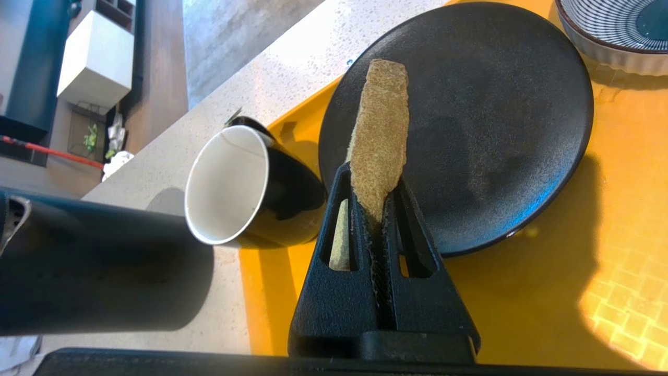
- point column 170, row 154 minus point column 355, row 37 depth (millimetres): 142
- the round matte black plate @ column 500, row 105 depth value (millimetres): 242
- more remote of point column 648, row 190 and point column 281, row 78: point column 281, row 78
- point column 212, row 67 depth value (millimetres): 2082
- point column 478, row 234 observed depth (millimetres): 223
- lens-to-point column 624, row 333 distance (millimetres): 186
